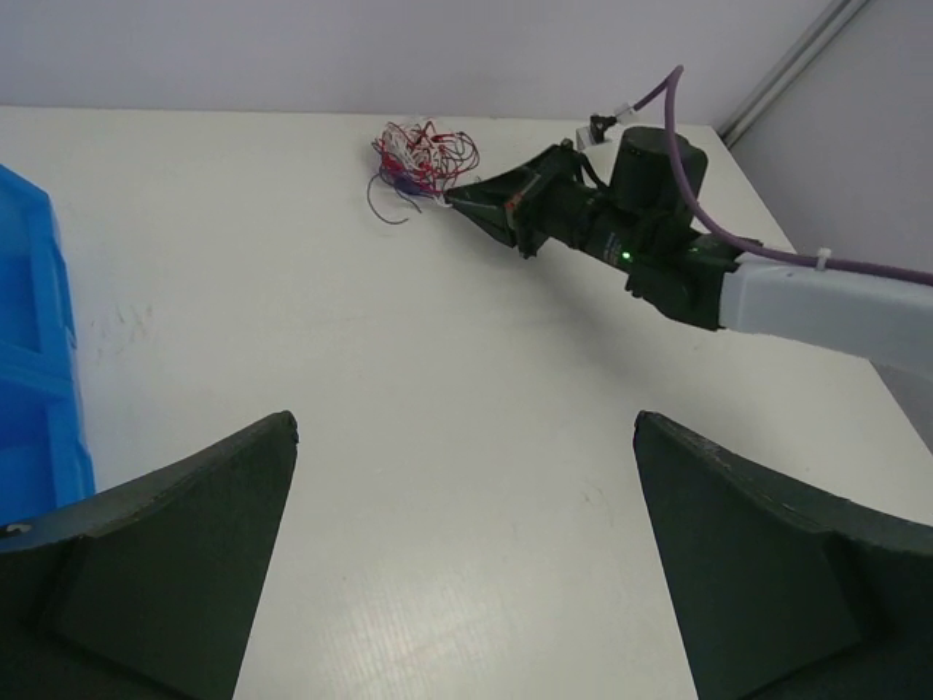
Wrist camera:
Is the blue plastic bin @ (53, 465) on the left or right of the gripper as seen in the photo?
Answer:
Left.
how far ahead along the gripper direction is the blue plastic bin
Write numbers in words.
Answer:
Eight centimetres.
